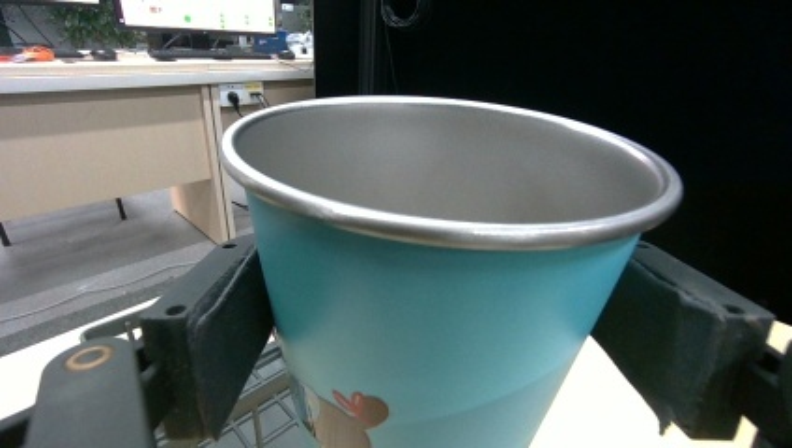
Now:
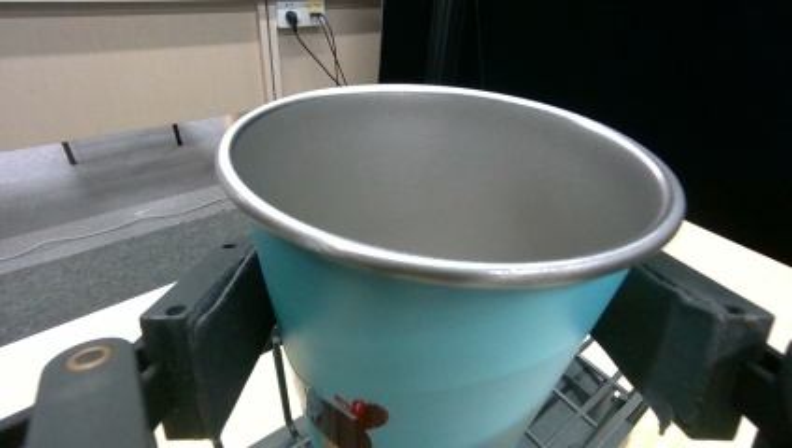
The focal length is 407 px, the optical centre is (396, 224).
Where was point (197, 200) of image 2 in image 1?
[143, 270]
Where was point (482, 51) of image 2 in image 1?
hidden
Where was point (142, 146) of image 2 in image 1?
[84, 223]
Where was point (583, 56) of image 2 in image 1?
hidden
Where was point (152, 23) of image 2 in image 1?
[100, 107]
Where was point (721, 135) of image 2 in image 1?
hidden
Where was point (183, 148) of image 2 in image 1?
[128, 222]
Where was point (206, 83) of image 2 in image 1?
[152, 157]
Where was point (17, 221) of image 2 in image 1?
out of view
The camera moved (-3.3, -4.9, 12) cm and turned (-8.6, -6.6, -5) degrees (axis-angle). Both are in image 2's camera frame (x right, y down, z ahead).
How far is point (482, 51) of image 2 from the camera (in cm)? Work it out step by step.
Match in image 1: hidden, so can't triangulate
Estimated depth ≈ 119.2 cm
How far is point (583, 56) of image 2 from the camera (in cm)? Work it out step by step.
Match in image 1: hidden, so can't triangulate
Estimated depth ≈ 96.9 cm
